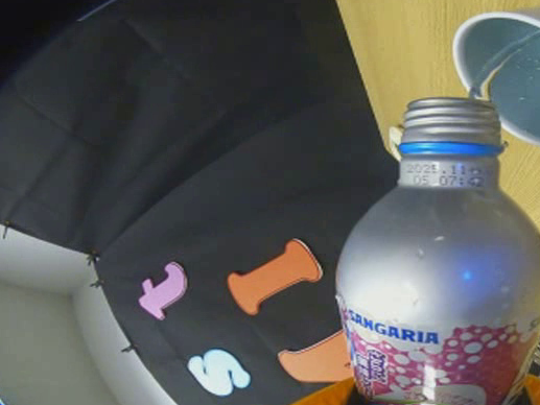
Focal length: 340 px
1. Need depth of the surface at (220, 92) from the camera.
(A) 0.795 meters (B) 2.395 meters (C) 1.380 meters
A
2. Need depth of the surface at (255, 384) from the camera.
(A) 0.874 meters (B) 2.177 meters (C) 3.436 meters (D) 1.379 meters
A
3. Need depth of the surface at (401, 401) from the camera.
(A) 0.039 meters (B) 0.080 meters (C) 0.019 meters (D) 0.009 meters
B
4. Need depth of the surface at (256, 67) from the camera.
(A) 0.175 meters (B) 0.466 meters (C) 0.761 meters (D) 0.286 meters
C
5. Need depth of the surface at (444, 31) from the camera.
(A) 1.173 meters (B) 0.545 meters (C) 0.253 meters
C
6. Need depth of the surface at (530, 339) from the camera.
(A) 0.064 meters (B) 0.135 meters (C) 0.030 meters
A
